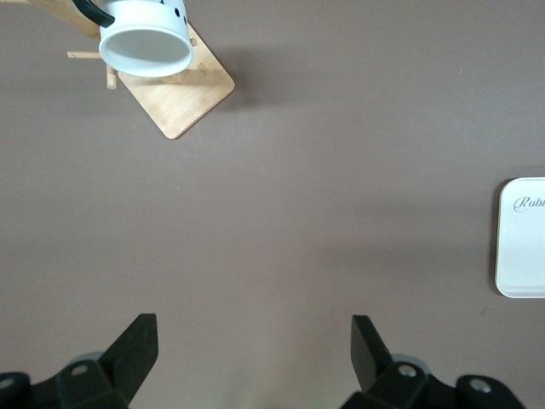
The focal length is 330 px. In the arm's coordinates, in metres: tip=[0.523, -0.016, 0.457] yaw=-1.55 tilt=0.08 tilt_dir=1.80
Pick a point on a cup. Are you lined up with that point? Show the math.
Cup: at (145, 33)
Going straight down, the gripper lands at: (289, 215)
Error right in the image ≈ -0.128 m
Error up in the image ≈ 0.220 m
Image right, in the arm's axes = (cos(yaw), sin(yaw)) = (cos(-1.55), sin(-1.55)) = (0.021, -1.000)
Image up, in the arm's axes = (-sin(yaw), cos(yaw)) = (1.000, 0.021)
Move = error right × image right + error up × image up = -0.128 × (0.021, -1.000) + 0.220 × (1.000, 0.021) = (0.217, 0.133) m
Goal = tip + move = (0.523, -0.016) + (0.217, 0.133) = (0.740, 0.117) m
Distance to move = √(0.217² + 0.133²) = 0.255 m
Lined up (within 0.02 m)? 0.255 ≥ 0.02, so no
